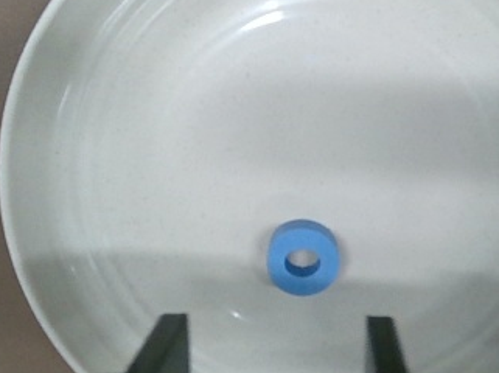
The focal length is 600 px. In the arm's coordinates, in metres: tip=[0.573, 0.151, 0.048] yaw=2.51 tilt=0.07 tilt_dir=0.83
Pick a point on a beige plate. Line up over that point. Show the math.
Beige plate: at (440, 36)
Where the gripper would land: (287, 281)
Offset right in the image ≈ 0.051 m
Offset up in the image ≈ 0.083 m
Image right, in the arm's axes = (cos(yaw), sin(yaw)) = (cos(2.51), sin(2.51)) = (-0.807, 0.590)
Image up, in the arm's axes = (-sin(yaw), cos(yaw)) = (-0.590, -0.807)
Move = offset right × image right + offset up × image up = 0.051 × (-0.807, 0.590) + 0.083 × (-0.590, -0.807) = (-0.090, -0.037) m
Target = tip + move = (0.573, 0.151) + (-0.090, -0.037) = (0.483, 0.114) m
Length of the move = √((-0.090)² + (-0.037)²) = 0.097 m
Already lined up (within 0.02 m)? 0.097 ≥ 0.02, so no
